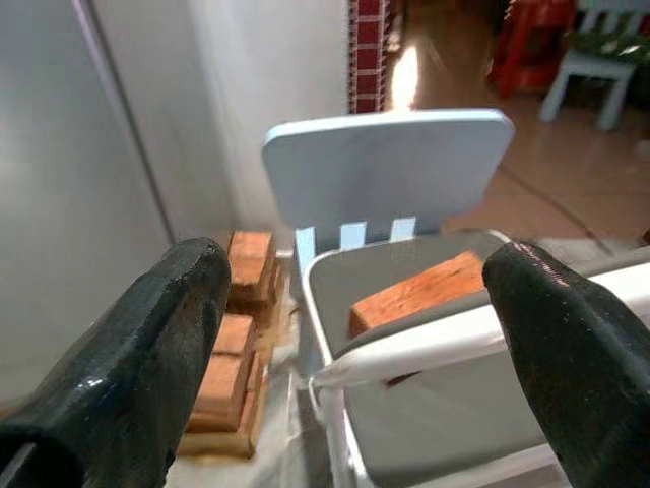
<question>From this vantage point, how far off is the spot at column 344, row 341 (metres)?</question>
<answer>0.572 m</answer>
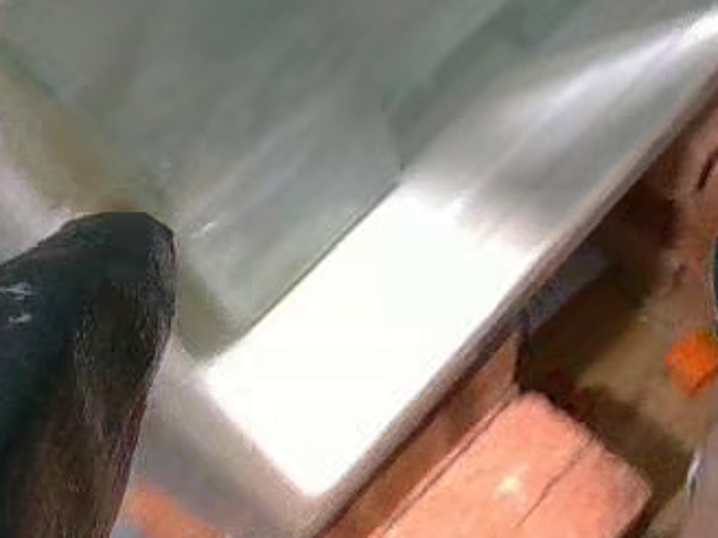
<question>From this vantage point, how far off is the spot at column 99, row 22 (metres)?</question>
<answer>0.298 m</answer>
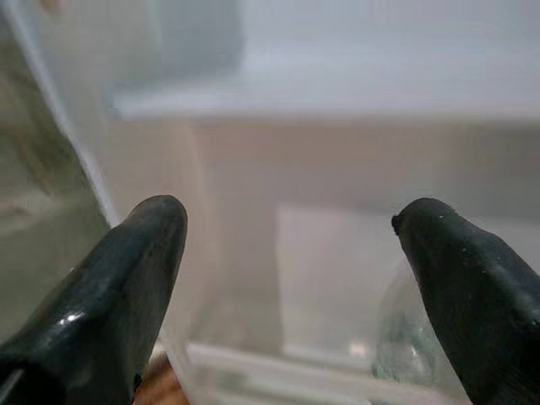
<question>From this vantage point, how far off is the spot at column 185, row 345 (metres)?</question>
<answer>0.300 m</answer>
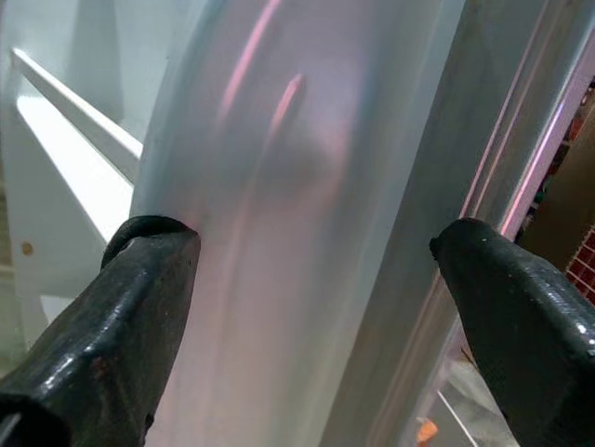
<question>From this vantage point, how far off is the spot at column 282, row 334 (metres)?</question>
<answer>0.136 m</answer>
